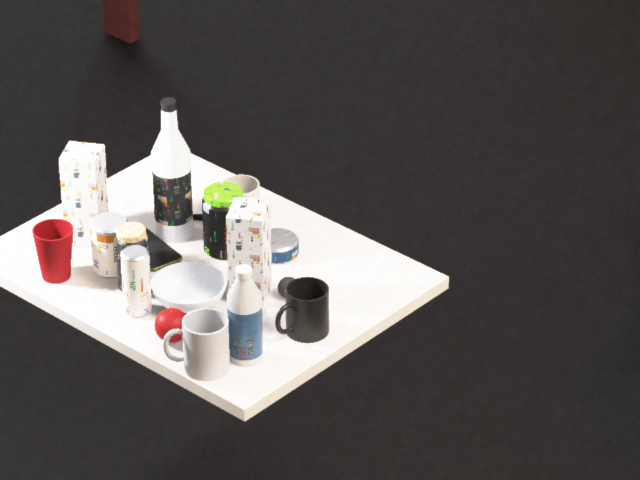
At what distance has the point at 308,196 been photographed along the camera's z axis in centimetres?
639.3

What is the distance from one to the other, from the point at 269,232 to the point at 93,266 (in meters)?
0.366

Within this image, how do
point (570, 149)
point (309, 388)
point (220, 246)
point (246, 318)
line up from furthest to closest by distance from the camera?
point (570, 149), point (309, 388), point (220, 246), point (246, 318)

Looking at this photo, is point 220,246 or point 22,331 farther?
point 22,331

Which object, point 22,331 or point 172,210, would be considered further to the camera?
point 22,331

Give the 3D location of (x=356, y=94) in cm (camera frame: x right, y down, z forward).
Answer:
(10.0, -40.0, 683.6)

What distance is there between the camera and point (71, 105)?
267.56 inches

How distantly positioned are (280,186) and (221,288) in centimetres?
171.8

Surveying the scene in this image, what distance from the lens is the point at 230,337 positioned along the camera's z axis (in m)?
4.544

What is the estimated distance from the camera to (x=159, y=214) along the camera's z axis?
192.54 inches

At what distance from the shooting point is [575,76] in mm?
6913

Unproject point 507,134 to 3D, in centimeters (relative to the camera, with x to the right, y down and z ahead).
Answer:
(50.1, -28.2, 664.9)

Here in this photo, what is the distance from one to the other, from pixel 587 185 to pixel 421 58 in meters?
0.796

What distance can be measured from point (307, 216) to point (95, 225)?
0.465m

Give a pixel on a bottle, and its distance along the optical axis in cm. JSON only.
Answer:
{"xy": [245, 319], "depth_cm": 450.5}

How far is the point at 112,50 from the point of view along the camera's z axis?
705.8 cm

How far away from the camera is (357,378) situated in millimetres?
5726

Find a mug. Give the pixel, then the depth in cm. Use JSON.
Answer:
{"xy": [305, 310], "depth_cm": 458.5}

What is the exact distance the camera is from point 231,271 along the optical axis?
469.8 cm
